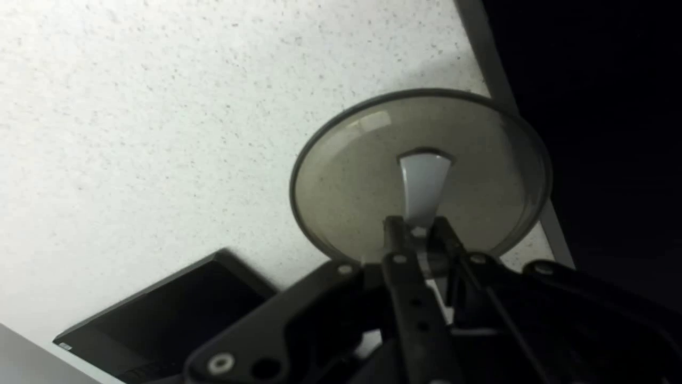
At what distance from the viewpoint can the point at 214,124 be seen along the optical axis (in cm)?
25.9

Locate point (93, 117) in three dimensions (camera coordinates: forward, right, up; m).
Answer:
(0.275, -0.175, 0.053)

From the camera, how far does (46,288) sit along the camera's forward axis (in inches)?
17.79

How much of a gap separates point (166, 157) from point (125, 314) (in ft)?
0.787

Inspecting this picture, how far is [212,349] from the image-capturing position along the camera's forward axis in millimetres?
88

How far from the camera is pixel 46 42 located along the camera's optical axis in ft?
0.799

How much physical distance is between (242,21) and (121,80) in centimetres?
9.8

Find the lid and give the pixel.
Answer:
[362,181]

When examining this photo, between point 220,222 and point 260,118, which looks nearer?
point 260,118

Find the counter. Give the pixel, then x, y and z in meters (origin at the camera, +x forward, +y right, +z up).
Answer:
(186, 133), at (0.268, -0.107, 0.041)

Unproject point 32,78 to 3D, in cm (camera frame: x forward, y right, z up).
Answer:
(26.3, -20.9, 7.7)

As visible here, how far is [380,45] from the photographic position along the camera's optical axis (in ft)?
0.676

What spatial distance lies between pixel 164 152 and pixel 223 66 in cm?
9.1

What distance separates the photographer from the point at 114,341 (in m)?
0.480

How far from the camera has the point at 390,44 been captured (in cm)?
20.4

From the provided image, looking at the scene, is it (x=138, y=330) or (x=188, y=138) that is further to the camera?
(x=138, y=330)

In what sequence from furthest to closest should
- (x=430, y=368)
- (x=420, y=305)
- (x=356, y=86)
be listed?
(x=356, y=86)
(x=420, y=305)
(x=430, y=368)

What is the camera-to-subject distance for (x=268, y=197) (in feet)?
0.962

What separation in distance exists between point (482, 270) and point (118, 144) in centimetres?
27.4
